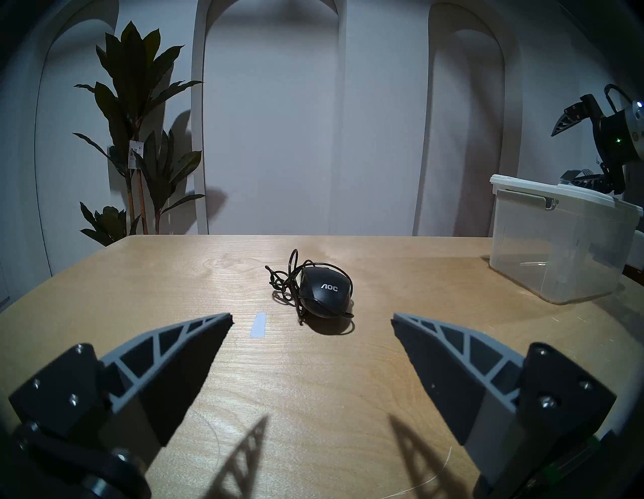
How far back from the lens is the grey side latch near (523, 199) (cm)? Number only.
32.6

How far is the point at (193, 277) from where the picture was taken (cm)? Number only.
35.3

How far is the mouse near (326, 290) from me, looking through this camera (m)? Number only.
0.241

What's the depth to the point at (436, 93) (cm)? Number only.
148.3

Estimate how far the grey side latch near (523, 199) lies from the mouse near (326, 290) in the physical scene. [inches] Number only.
13.1

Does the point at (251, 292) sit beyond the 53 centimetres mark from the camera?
no

